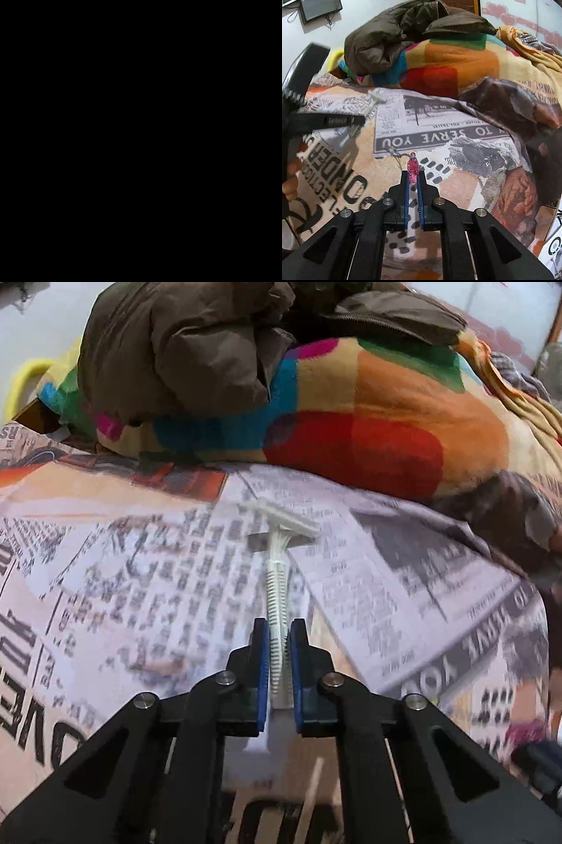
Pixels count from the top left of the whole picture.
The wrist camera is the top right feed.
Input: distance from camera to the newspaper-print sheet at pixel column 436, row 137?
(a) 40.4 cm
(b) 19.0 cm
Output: (b) 19.0 cm
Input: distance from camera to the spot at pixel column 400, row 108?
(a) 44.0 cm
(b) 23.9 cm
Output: (b) 23.9 cm
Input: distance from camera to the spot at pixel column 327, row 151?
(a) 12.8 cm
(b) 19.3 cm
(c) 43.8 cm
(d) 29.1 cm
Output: (b) 19.3 cm
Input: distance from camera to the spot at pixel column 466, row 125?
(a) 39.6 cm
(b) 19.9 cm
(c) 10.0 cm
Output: (b) 19.9 cm
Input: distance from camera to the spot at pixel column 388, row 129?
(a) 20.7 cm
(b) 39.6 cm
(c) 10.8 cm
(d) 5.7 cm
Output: (a) 20.7 cm
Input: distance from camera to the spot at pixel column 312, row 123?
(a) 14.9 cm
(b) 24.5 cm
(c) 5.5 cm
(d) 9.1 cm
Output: (d) 9.1 cm
